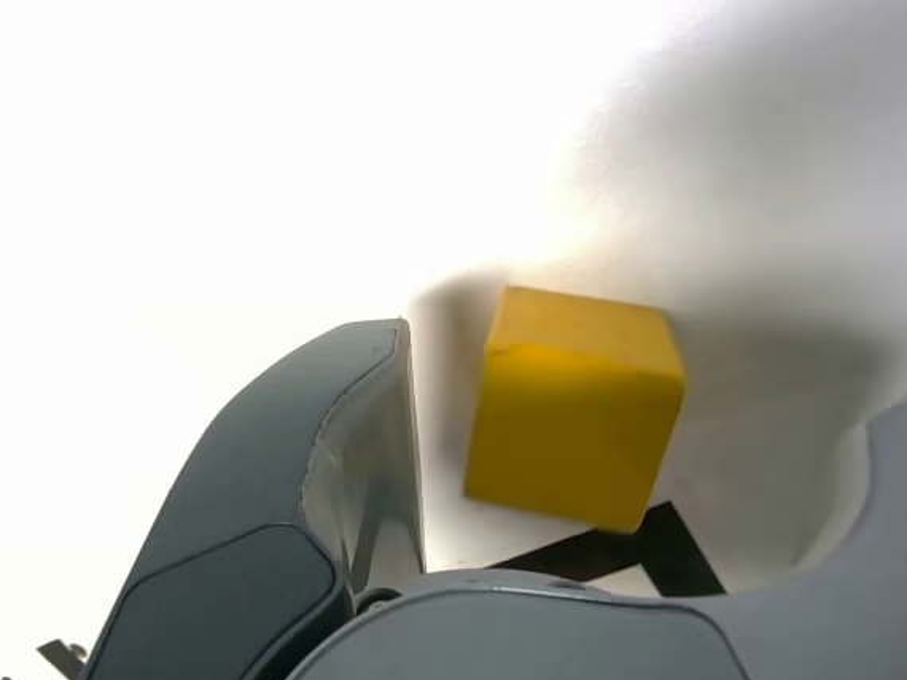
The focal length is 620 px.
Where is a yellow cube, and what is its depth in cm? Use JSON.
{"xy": [575, 408], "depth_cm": 12.5}
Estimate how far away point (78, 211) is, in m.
0.18
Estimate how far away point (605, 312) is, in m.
0.15
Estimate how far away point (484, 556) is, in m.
0.20
